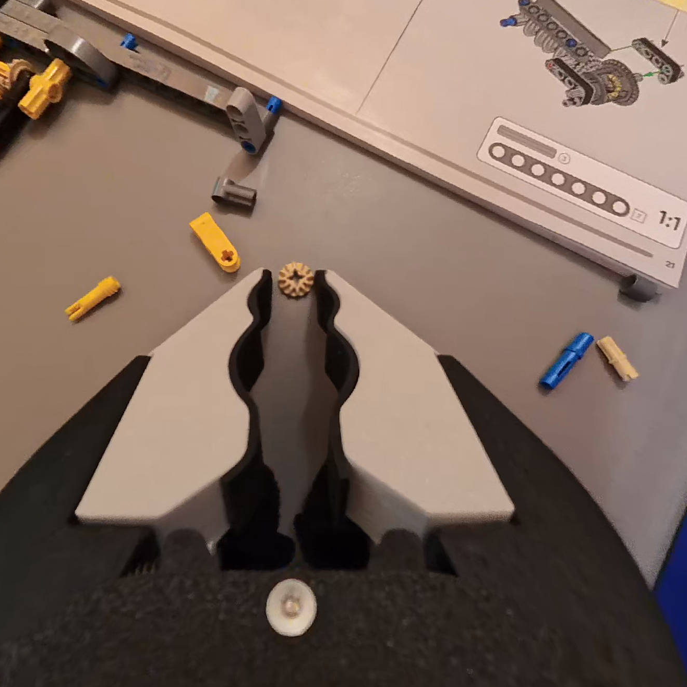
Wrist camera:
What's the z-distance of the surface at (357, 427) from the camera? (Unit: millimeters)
79 millimeters.

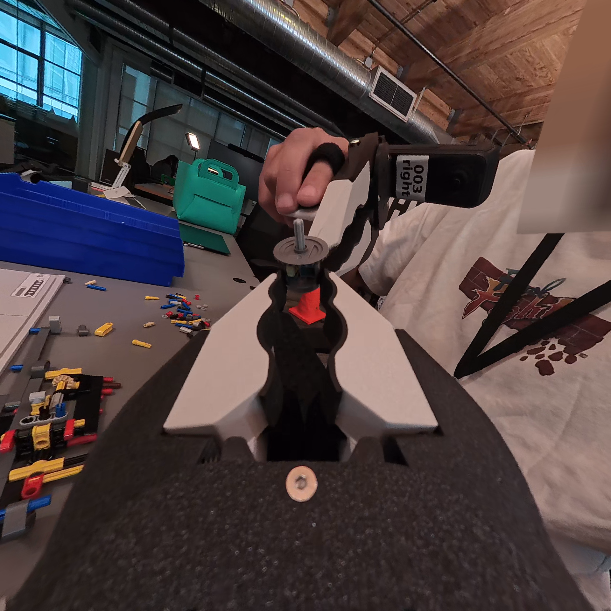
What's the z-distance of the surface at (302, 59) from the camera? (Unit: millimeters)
3014 millimeters.

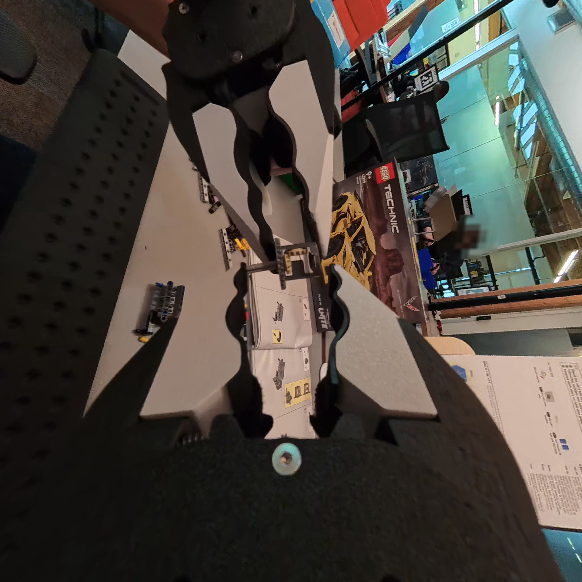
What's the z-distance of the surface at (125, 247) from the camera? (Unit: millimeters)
297 millimeters.

